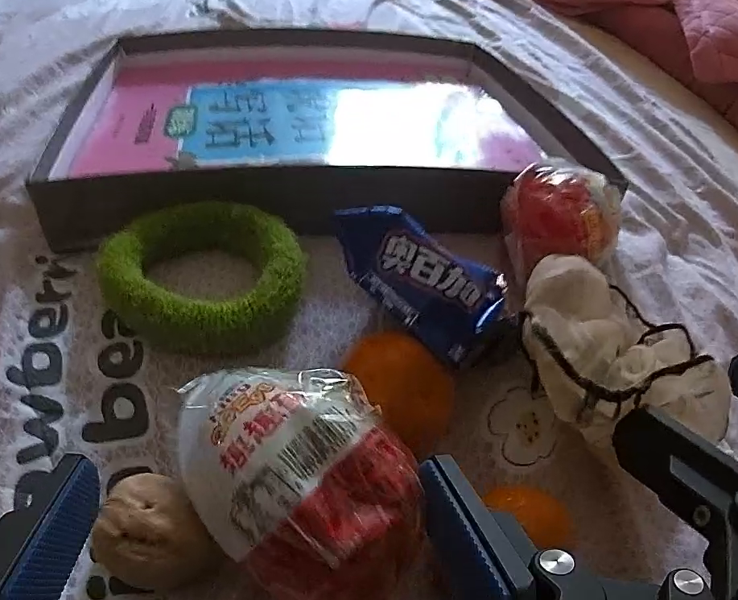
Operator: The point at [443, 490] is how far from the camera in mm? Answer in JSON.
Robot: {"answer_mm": 102}
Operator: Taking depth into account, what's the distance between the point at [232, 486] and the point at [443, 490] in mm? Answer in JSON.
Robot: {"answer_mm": 46}
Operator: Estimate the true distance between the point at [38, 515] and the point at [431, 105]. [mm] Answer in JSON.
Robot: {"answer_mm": 338}
